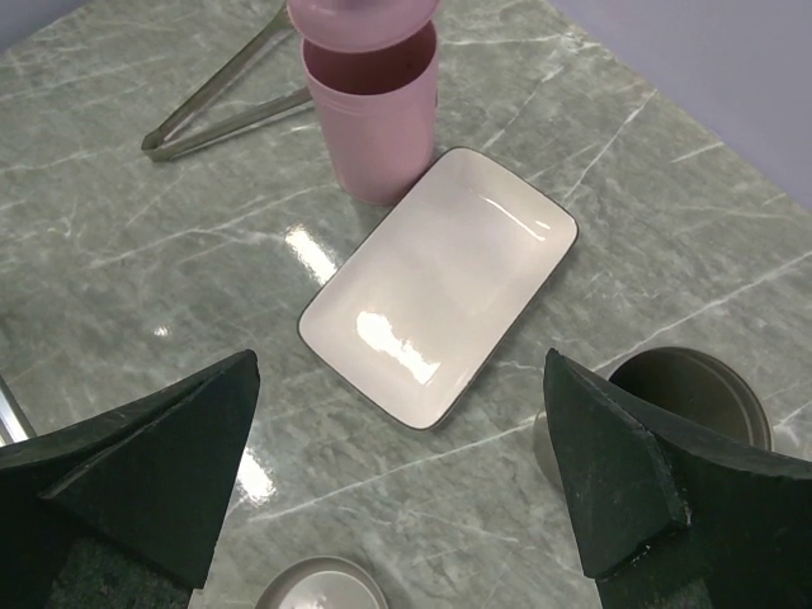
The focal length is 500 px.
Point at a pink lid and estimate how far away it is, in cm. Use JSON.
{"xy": [343, 26], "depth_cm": 31.2}
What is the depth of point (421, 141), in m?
0.447
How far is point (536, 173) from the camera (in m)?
0.518
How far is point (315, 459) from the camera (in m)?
0.432
